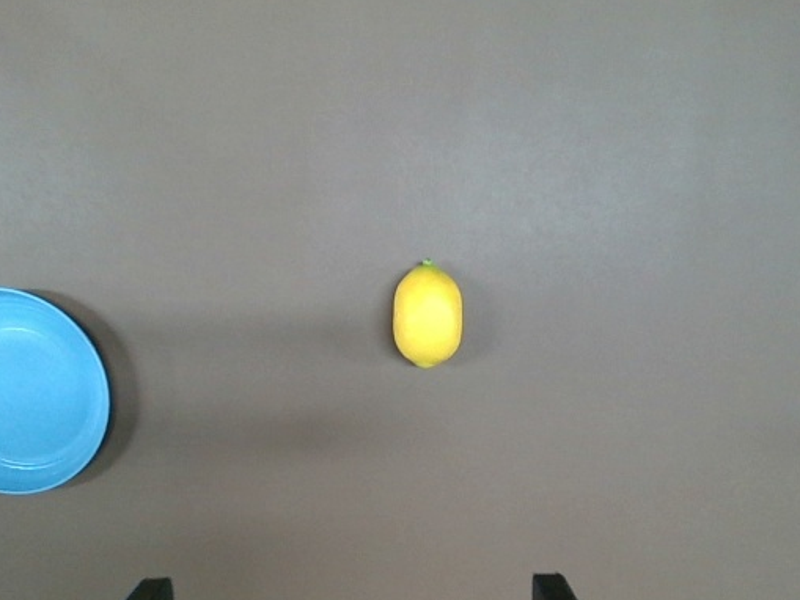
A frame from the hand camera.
1. From this photo, how wide is the lemon (cm)? Tell me briefly.
I'd estimate 6.0 cm.
2. Length of the lemon (longest side) (cm)? Tell me briefly.
I make the lemon about 9.4 cm.
